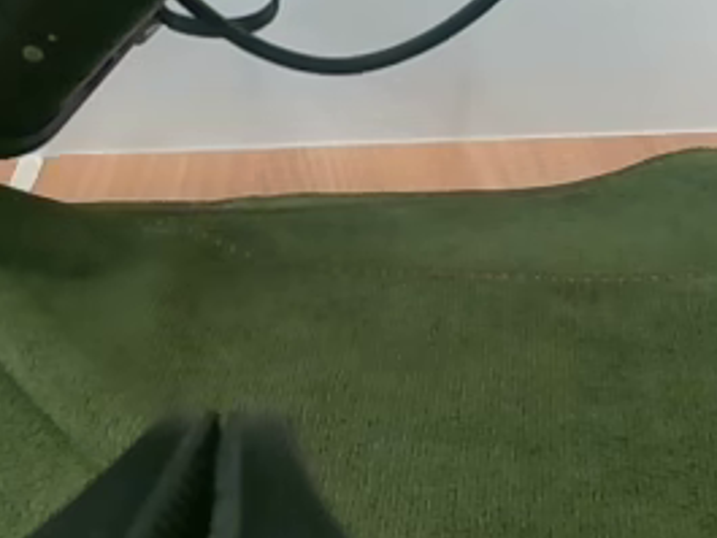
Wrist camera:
What's the depth of the spot at column 198, row 128 in this frame?
A) 24 cm
B) 100 cm
C) 12 cm
D) 49 cm
D) 49 cm

What's the depth of the spot at column 382, row 163 in this frame?
A) 149 cm
B) 84 cm
C) 27 cm
D) 48 cm
D) 48 cm

What's the depth of the spot at column 428, row 458 in this frame?
A) 58 cm
B) 32 cm
B) 32 cm

